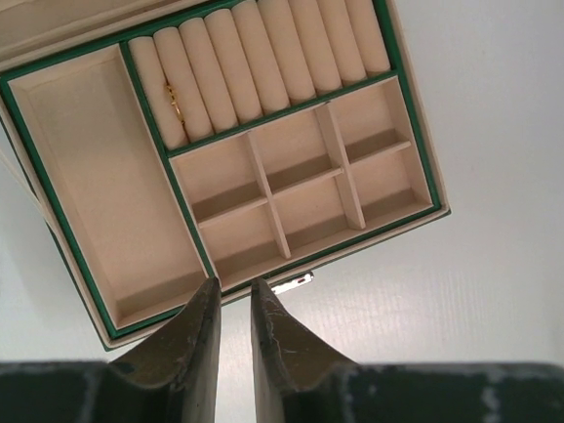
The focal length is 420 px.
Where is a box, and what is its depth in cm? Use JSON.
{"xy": [215, 127], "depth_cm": 24.1}
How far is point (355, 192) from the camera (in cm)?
25.5
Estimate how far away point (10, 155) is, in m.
0.278
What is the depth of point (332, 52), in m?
0.246
